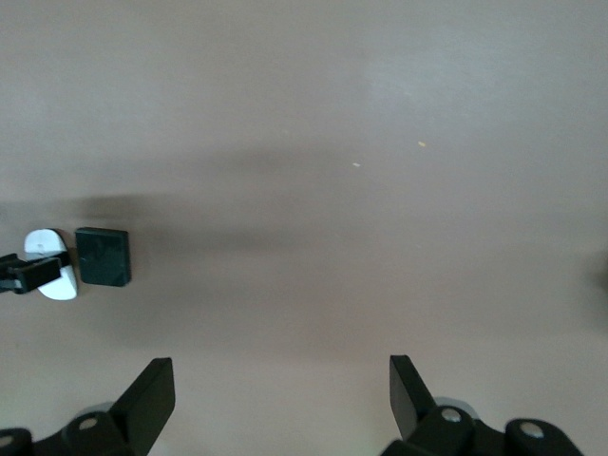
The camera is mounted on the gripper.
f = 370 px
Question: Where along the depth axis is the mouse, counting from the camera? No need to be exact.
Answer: 55 cm.

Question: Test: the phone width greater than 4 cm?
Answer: Yes.

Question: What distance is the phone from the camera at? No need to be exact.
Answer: 53 cm.

